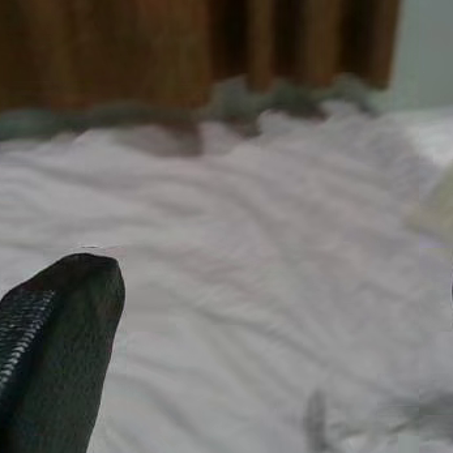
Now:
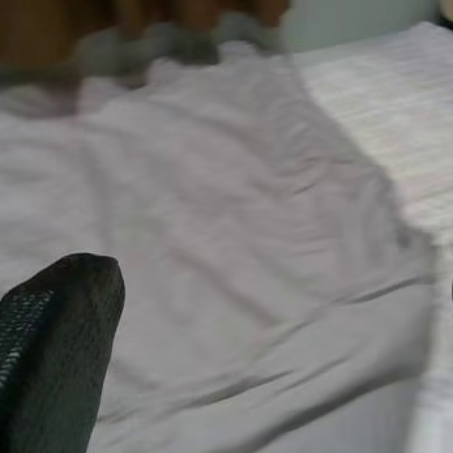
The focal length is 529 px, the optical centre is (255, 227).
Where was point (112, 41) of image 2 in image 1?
[231, 91]
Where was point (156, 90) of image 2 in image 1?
[273, 139]
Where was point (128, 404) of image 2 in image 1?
[405, 415]
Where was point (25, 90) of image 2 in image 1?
[149, 130]
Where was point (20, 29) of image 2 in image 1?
[171, 74]
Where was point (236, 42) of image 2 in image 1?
[338, 101]
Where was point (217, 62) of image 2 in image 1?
[324, 118]
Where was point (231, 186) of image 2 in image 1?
[389, 229]
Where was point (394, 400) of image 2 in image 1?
out of view
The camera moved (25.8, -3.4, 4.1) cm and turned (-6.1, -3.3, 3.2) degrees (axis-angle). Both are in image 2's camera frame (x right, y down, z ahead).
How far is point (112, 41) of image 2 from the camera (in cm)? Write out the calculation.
In image 1: (231, 91)
Lens distortion: small
With the camera's turn undone = (231, 91) rotated by (6.1, 3.3, -3.2) degrees = (252, 30)
Shift in x = 252 - 112 = 140 px
Pixels from centre = 252 - 255 = -3 px
Depth = (focal length * move right - pixels from centre * move ahead) / shift = (529 * 25.8 - (-3) * 4.1) / 140 = (13648.2 - (-12.3)) / 140 = 13660.5 / 140 = 97.6 cm
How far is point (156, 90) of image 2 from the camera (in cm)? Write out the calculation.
In image 1: (273, 139)
Lens distortion: small
With the camera's turn undone = (273, 139) rotated by (6.1, 3.3, -3.2) degrees = (298, 78)
Shift in x = 298 - 156 = 142 px
Pixels from centre = 298 - 255 = 43 px
Depth = (focal length * move right - pixels from centre * move ahead) / shift = (529 * 25.8 - 43 * 4.1) / 142 = (13648.2 - 176.3) / 142 = 13471.9 / 142 = 94.9 cm
